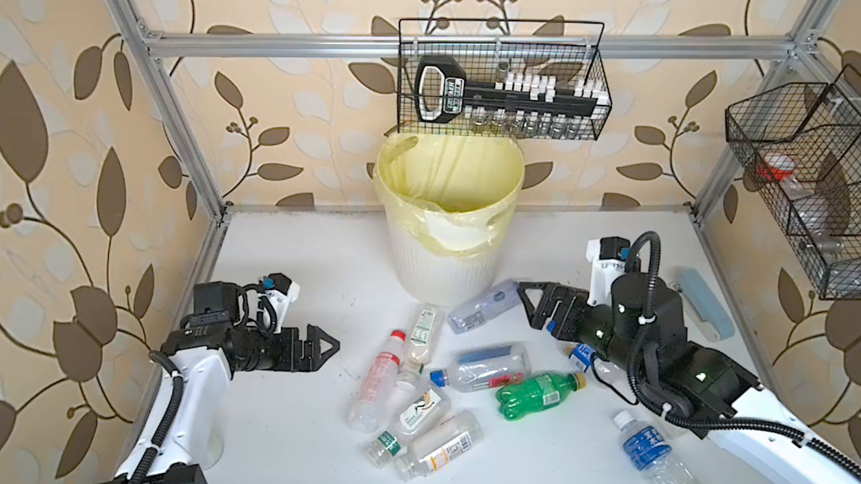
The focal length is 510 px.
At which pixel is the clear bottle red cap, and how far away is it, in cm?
(374, 390), 87.6 cm
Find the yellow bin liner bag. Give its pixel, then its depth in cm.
(463, 192), 105.9 cm
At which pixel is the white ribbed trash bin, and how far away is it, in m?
(449, 232), 0.837 m
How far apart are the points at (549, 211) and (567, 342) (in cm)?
61.1
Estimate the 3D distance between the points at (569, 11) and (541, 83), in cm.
18.4
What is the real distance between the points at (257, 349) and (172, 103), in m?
0.606
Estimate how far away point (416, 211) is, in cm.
82.4
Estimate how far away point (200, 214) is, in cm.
120.5
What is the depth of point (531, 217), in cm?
121.3
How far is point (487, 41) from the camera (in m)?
0.913
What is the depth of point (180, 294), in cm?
111.9
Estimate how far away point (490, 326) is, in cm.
101.3
